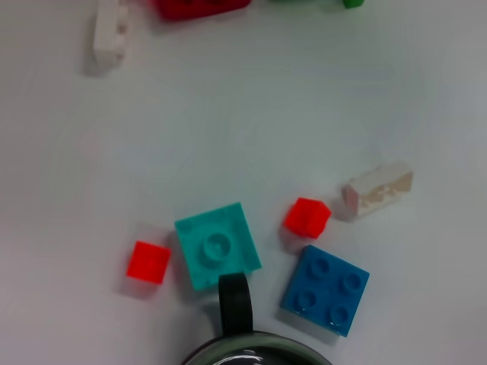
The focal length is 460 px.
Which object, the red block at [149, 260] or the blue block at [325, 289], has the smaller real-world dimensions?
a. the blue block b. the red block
b. the red block
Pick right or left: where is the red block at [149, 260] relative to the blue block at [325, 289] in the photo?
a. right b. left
b. left
